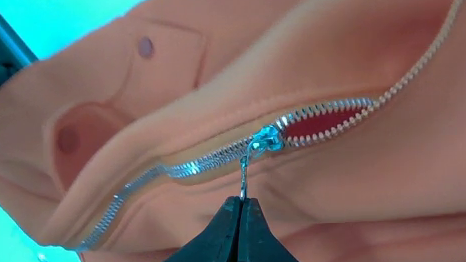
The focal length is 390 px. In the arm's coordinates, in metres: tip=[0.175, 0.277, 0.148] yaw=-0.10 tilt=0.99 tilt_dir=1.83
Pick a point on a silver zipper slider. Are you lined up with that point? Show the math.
Silver zipper slider: at (266, 139)
Spot straight below the gripper: (300, 196)
Gap right in the picture ≈ -0.002 m
Gap up in the picture ≈ 0.027 m
Picture right, in the arm's axes = (cos(yaw), sin(yaw)) = (cos(-0.10), sin(-0.10)) = (0.995, -0.100)
Picture up, in the arm's axes = (-sin(yaw), cos(yaw)) = (0.100, 0.995)
Move = gap right × picture right + gap up × picture up = -0.002 × (0.995, -0.100) + 0.027 × (0.100, 0.995) = (0.001, 0.027) m
Target = tip + move = (0.175, 0.277) + (0.001, 0.027) = (0.176, 0.304) m
Distance to move = √(0.001² + 0.027²) = 0.027 m
Lined up (within 0.02 m)? 0.027 ≥ 0.02, so no
